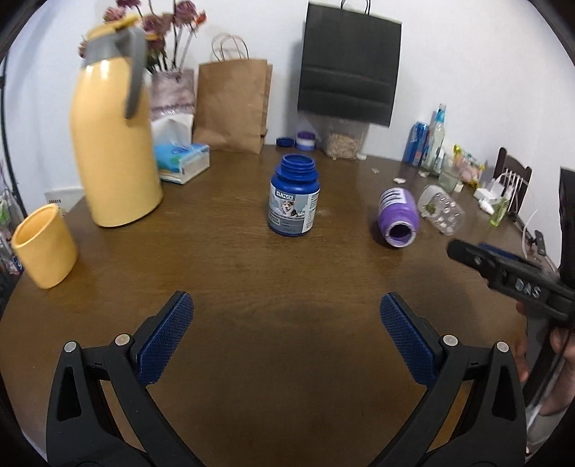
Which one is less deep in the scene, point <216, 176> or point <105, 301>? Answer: point <105, 301>
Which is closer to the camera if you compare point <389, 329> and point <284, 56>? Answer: point <389, 329>
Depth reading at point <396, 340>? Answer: ~8.4cm
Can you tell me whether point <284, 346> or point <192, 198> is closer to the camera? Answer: point <284, 346>
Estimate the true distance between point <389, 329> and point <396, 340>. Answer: ~1.1cm
